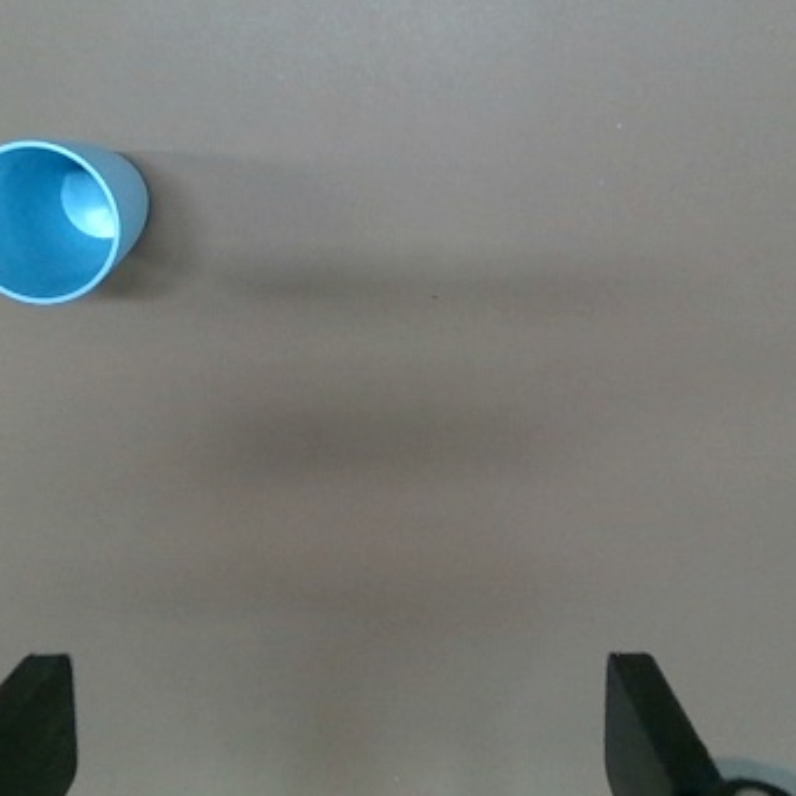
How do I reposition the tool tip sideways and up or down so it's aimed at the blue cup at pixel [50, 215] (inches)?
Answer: left 7.5; up 3.8
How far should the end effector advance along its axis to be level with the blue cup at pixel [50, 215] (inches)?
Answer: 14.1
